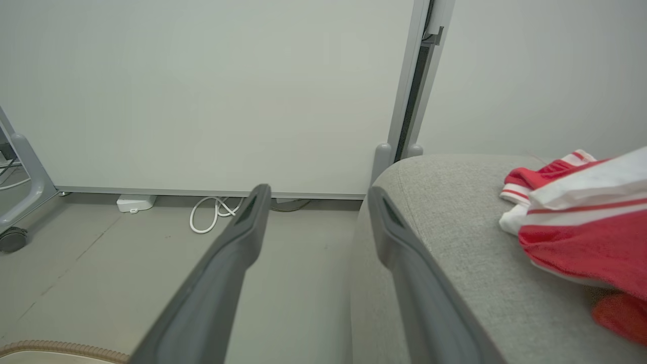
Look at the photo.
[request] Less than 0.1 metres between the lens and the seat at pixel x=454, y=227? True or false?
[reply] False.
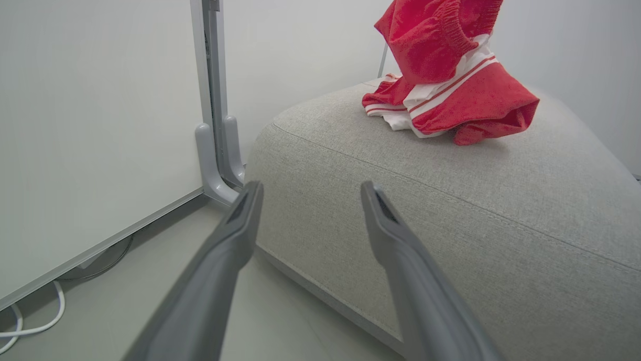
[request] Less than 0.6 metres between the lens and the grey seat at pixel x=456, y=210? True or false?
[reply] True.
